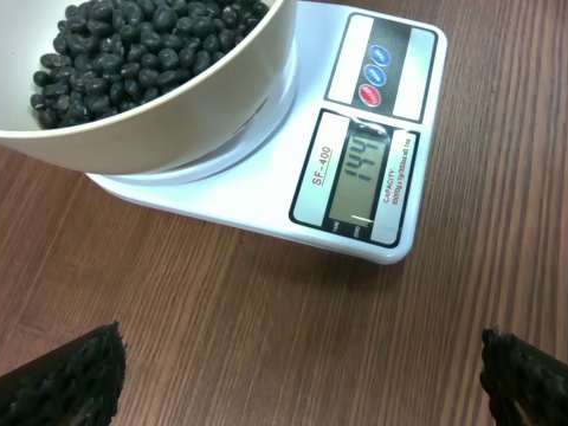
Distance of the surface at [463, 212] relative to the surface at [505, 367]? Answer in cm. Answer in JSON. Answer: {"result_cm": 13.0}
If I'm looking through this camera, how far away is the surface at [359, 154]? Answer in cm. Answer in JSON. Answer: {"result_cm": 20.1}
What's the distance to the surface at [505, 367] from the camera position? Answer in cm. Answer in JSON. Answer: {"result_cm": 8.4}
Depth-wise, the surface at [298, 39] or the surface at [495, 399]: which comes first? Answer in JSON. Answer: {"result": "surface at [495, 399]"}
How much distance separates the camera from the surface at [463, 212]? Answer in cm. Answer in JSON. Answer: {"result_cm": 20.0}
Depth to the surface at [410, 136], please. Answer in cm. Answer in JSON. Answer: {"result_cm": 20.3}
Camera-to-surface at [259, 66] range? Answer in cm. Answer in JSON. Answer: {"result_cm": 14.7}
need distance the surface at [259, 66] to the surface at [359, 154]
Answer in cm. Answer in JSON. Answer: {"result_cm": 7.7}
